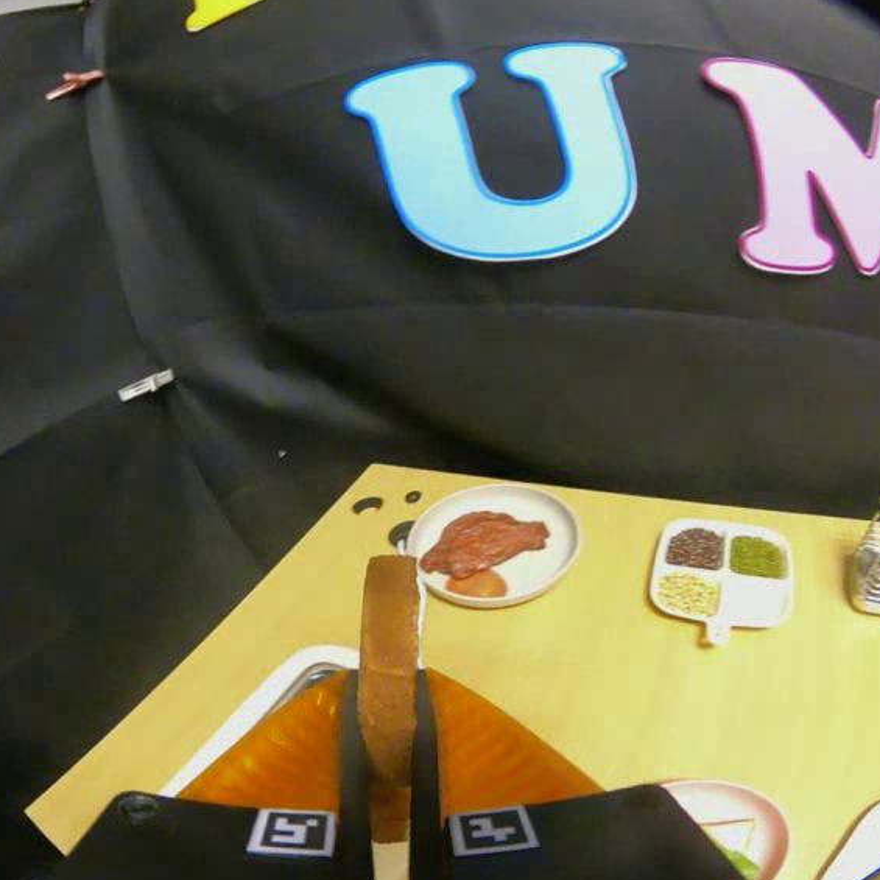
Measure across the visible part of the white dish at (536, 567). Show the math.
Real size ~ 20.4 cm
Edges: (405, 545), (578, 545)
Size in the image = 578 - 405 = 173 px
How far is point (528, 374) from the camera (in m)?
0.641
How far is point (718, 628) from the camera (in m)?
0.395
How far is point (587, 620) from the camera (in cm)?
46.6
